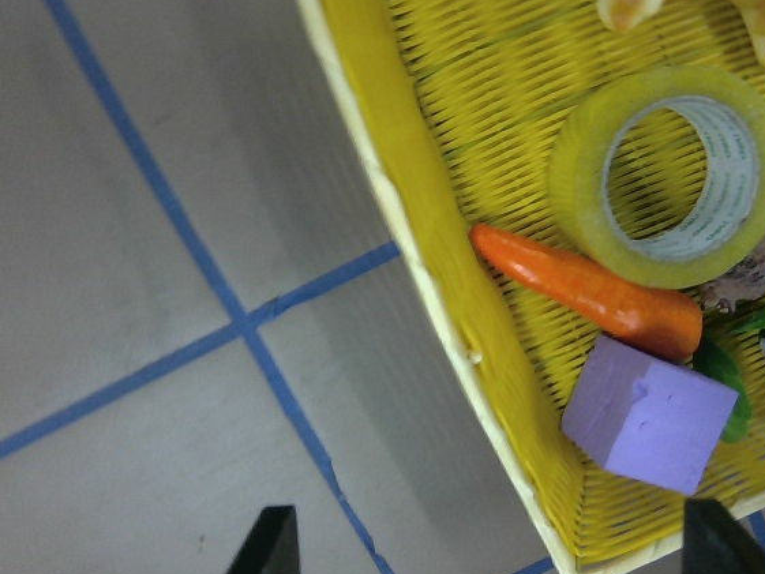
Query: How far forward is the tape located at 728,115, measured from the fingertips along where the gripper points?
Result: 0.168 m
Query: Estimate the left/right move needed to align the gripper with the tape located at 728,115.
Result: Right 0.130 m
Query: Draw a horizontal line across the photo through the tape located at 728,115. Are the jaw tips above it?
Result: No
